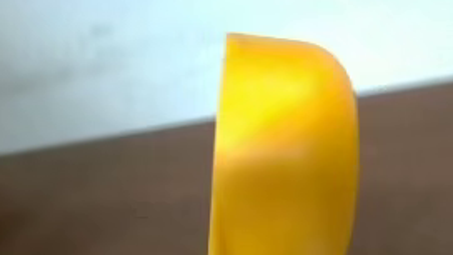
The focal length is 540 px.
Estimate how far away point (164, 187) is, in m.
0.683
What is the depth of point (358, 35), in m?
0.574
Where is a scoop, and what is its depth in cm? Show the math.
Location: (283, 164)
Opposite edges: (212, 185), (355, 193)
Apparent size = √((355 - 212)² + (193 - 185)²) = 143 px
Physical size ≈ 2.6 cm
Distance from the camera = focal length × physical size / apparent size = 540 × 2.6 / 143 = 9.8 cm
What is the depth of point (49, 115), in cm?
89.8
